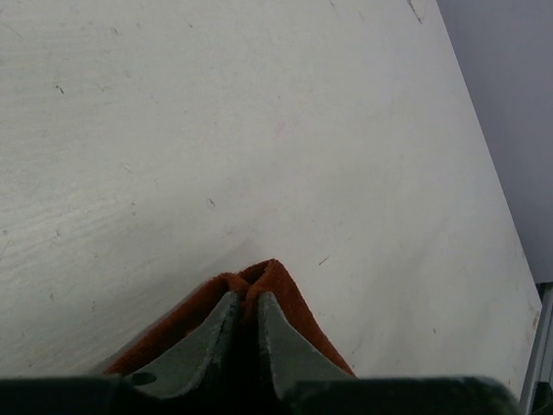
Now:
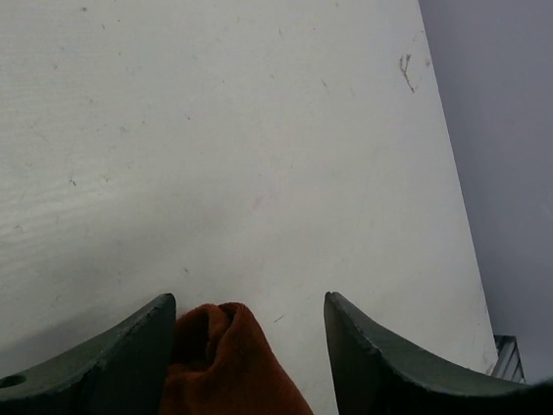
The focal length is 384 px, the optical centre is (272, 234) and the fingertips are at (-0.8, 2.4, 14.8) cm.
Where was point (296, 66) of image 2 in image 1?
out of view
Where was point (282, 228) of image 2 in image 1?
[312, 157]
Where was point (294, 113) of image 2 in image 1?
[306, 33]
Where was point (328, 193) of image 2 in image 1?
[353, 123]
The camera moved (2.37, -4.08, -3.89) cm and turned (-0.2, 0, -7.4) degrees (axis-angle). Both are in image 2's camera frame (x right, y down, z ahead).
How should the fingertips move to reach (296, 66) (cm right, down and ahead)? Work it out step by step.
In image 1: out of view, so can't triangulate
Estimated depth ≈ 31.2 cm
Right of the camera ≈ 2.0 cm
Down from the camera ≈ -13.8 cm
Offset = (right, down, depth) − fingertips = (2.0, -13.8, 31.2) − (-0.8, 2.4, 14.8) = (2.8, -16.2, 16.4) cm
Between the fingers? no
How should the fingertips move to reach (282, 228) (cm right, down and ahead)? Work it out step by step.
In image 1: (312, 157)
Lens distortion: small
Without the rotation = (312, 157) rotated by (0.2, 0, 7.4) degrees = (322, 161)
Parallax in y = 161 − 228 = -67 px
Pixels from centre = 161 − 234 = -73 px
Depth = (focal length × move down − pixels from centre × move ahead) / parallax = (384 × (-4.08) − (-73) × (-3.89)) / (-67) = (-1566.72 − 283.97) / (-67) = -1850.69 / (-67) = 27.6 cm
Right of the camera = (x − centre x) × depth / focal length = (282 − 272) × 27.6 / 384 = 0.7 cm
Down from the camera = (y − centre y) × depth / focal length = (228 − 234) × 27.6 / 384 = -0.4 cm
Offset = (right, down, depth) − fingertips = (0.7, -0.4, 27.6) − (-0.8, 2.4, 14.8) = (1.5, -2.8, 12.8) cm
Between the fingers? no
